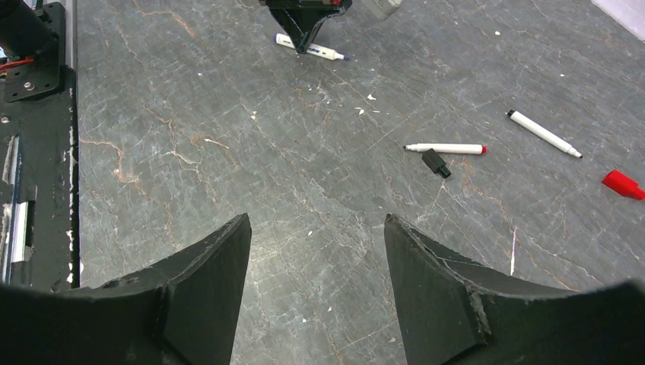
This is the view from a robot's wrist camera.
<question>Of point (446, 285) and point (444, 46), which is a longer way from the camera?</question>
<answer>Point (444, 46).</answer>
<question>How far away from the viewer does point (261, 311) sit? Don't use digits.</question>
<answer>Twenty-nine centimetres.</answer>
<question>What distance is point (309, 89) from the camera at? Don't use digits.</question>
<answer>Forty-one centimetres.</answer>
